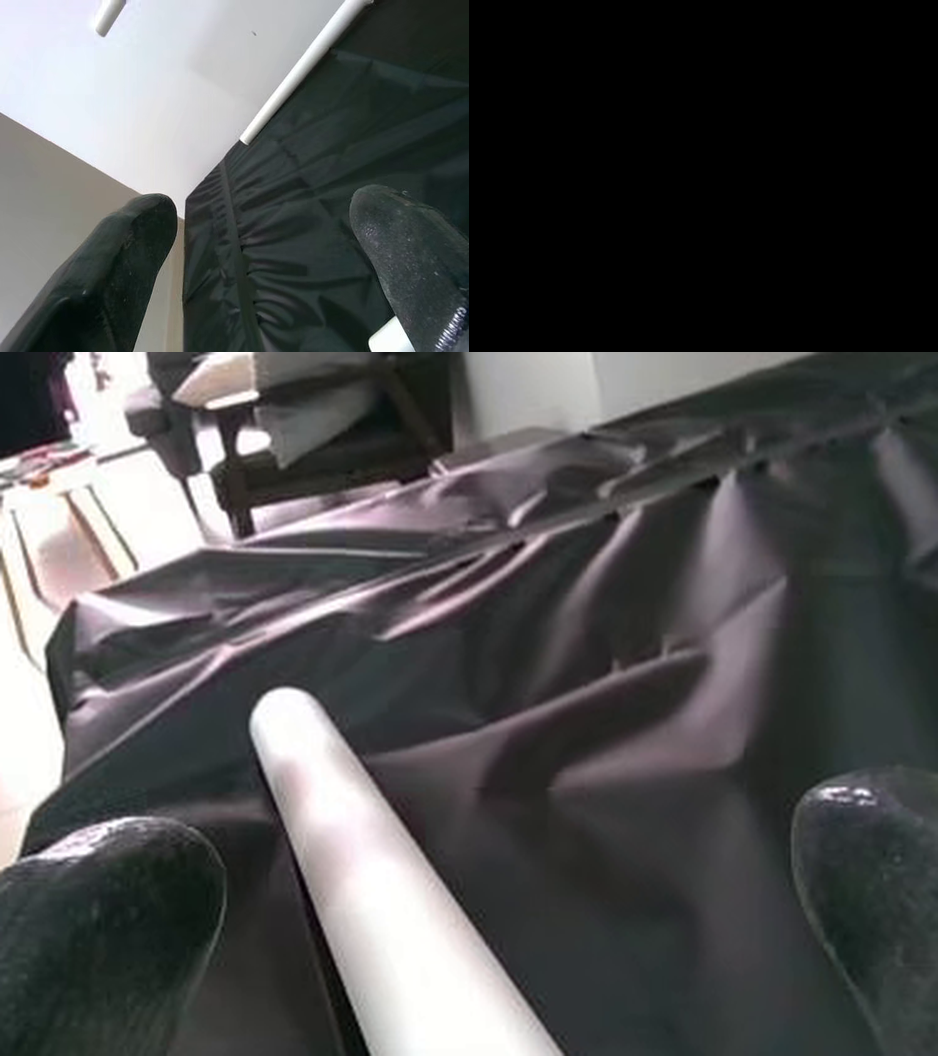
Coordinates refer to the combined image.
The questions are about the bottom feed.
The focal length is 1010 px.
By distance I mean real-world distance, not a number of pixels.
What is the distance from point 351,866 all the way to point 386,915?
25 millimetres

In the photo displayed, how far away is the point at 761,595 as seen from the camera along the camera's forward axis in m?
0.402

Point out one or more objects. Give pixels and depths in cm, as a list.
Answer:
- leg (429, 1000): 19.9 cm

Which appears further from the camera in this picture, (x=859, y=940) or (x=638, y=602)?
(x=638, y=602)

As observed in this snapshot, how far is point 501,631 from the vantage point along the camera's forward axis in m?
0.407

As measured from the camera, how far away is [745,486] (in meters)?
0.500

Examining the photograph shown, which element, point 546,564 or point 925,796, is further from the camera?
point 546,564

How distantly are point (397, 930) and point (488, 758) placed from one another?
112 millimetres

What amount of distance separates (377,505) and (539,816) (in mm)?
314

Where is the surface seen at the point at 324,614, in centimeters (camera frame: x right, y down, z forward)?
(-6.4, -3.9, 44.0)

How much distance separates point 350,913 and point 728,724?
14.6 cm

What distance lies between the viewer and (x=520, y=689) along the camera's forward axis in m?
0.364

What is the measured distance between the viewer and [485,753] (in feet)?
1.075

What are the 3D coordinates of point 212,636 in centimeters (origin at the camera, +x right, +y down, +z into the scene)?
(-11.7, -3.1, 45.2)

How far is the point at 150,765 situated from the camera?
35.6cm

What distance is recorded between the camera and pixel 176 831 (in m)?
0.095

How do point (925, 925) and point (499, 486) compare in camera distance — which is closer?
point (925, 925)

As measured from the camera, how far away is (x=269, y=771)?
0.315 m
